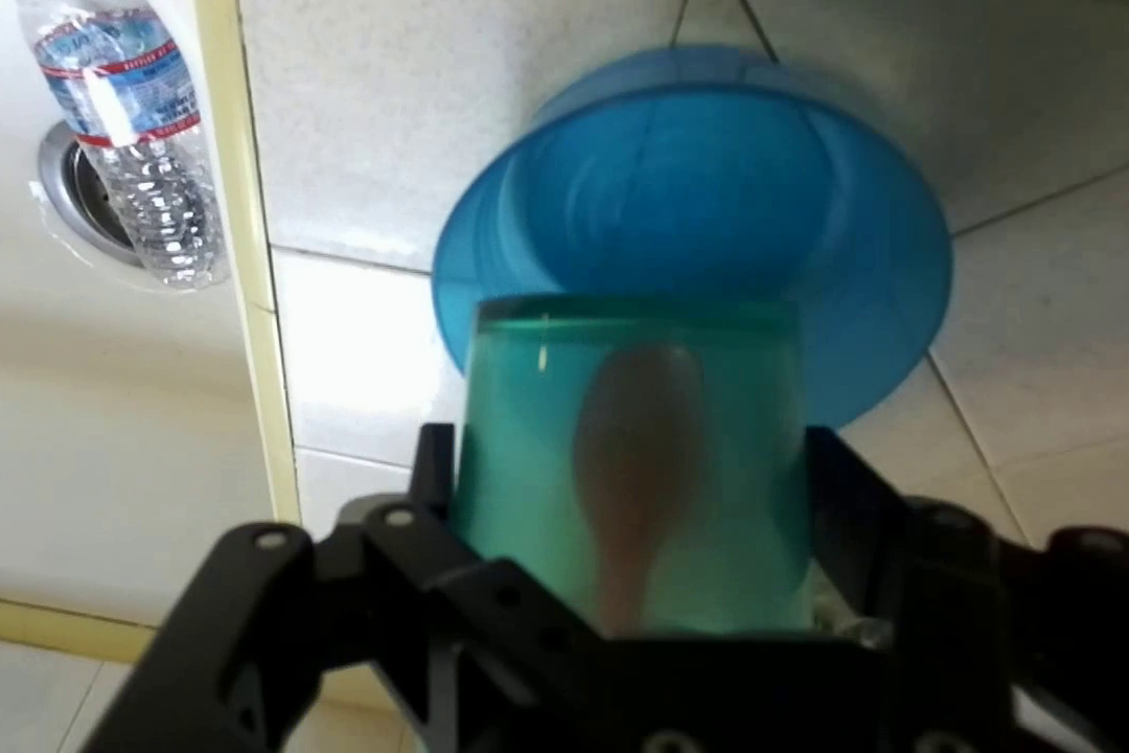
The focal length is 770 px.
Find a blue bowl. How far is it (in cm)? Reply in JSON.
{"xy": [692, 181], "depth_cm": 21.0}
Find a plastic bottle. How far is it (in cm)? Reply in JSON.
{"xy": [107, 53], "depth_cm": 35.4}
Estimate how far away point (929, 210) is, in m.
0.17
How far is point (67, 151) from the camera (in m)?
0.46
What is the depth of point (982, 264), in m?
0.22
